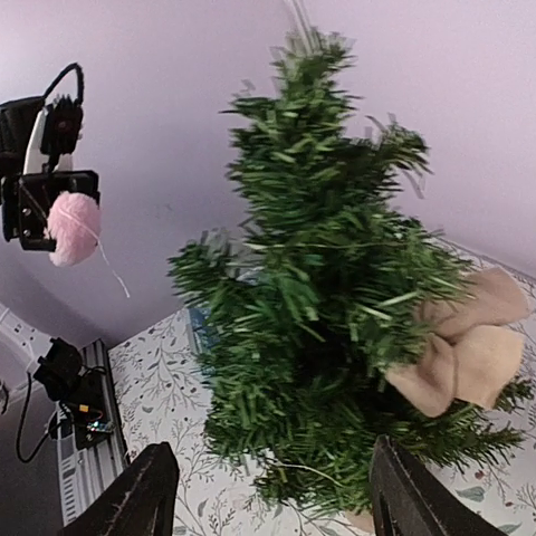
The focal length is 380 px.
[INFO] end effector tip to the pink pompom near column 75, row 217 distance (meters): 0.251
